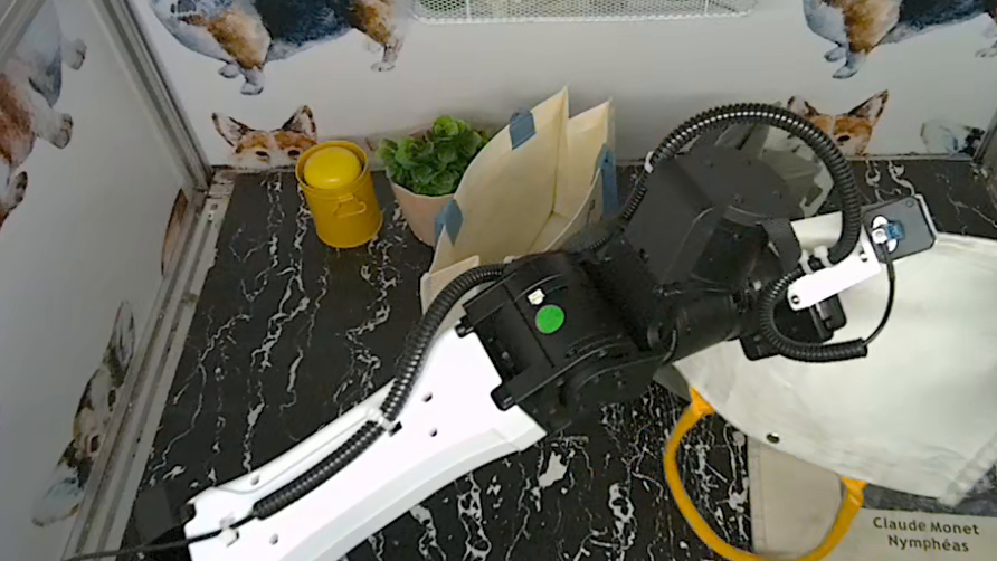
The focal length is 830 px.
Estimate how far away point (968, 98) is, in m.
1.202
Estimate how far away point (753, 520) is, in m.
0.885
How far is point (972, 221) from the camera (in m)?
1.183
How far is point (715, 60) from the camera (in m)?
1.150
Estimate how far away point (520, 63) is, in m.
1.149
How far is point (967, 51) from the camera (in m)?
1.140
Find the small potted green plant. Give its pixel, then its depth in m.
(425, 170), 1.045 m
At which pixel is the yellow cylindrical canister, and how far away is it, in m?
(343, 202), 1.081 m
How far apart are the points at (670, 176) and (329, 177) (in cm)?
76.6
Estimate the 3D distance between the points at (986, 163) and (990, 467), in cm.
75.3
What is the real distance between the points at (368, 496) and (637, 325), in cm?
15.9
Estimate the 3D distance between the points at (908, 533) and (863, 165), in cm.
56.9
